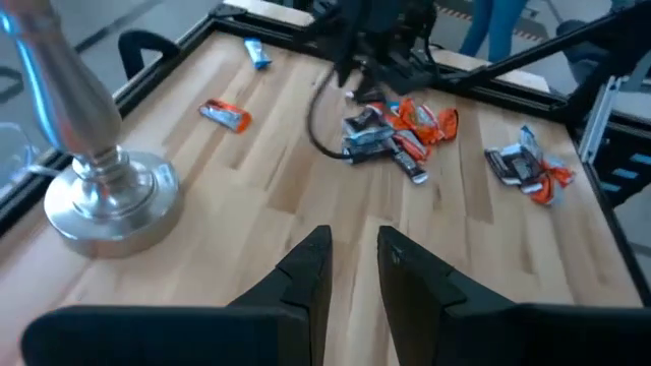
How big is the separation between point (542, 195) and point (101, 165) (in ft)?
1.850

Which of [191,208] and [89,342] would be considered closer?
[89,342]

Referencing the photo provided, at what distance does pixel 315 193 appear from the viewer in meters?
0.439

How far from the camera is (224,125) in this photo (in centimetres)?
49.1

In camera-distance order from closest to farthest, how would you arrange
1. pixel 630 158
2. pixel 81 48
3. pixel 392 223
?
pixel 392 223 → pixel 630 158 → pixel 81 48

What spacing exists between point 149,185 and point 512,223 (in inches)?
18.47

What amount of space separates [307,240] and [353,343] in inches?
10.84

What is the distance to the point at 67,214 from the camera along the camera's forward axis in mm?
322

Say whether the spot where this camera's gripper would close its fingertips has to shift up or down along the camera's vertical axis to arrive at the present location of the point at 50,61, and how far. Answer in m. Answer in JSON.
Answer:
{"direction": "up", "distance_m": 0.106}

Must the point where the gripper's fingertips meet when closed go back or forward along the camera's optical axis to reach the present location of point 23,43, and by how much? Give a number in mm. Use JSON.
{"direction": "forward", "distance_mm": 107}

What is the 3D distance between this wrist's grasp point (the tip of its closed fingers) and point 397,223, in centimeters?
33.1

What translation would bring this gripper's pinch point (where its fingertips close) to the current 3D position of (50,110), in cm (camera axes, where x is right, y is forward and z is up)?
(-22.0, 13.7, 7.6)

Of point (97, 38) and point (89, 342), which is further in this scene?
point (97, 38)

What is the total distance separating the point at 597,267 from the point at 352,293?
34.2 cm

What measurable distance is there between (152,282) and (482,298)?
348mm

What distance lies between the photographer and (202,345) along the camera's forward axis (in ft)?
0.116

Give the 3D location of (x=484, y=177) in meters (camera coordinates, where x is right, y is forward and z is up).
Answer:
(0.245, 0.512, 0.013)

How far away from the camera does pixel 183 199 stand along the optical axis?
39.4 cm

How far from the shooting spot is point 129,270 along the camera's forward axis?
0.334 m

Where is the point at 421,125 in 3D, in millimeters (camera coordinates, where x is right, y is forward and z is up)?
(151, 530, 97)

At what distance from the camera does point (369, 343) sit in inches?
12.92

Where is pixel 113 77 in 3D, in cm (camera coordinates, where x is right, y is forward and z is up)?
(-122.9, 187.2, 61.9)

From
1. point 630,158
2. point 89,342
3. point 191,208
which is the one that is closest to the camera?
point 89,342

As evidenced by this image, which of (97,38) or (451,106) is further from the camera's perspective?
(97,38)

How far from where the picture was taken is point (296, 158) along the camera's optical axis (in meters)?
0.474

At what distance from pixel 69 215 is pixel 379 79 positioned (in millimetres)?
366

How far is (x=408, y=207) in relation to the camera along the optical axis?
1.473 ft
